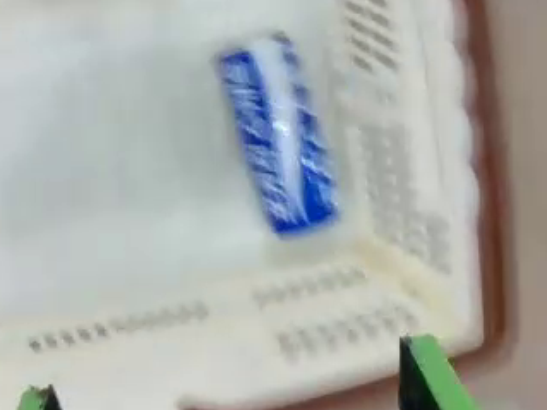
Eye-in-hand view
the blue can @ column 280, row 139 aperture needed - 5.7 centimetres
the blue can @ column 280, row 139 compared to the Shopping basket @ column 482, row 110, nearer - The Shopping basket
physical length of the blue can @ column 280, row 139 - 13.7 centimetres
